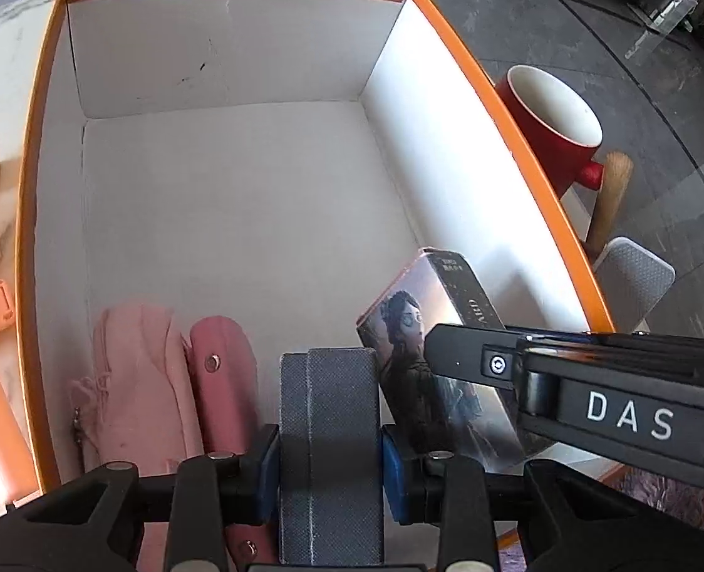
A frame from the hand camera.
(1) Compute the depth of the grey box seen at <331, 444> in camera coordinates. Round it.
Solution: 5 in
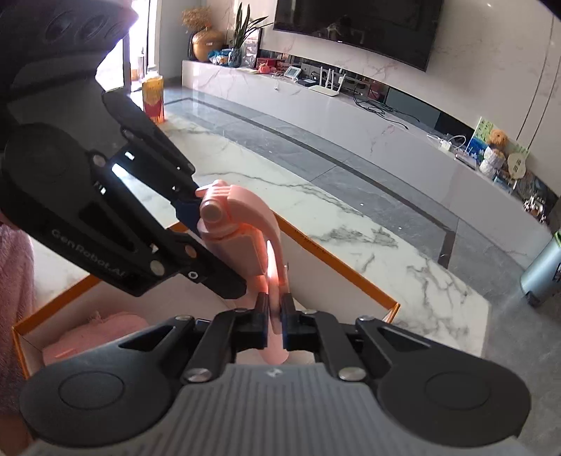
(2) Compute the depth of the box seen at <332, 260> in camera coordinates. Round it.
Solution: 10 in
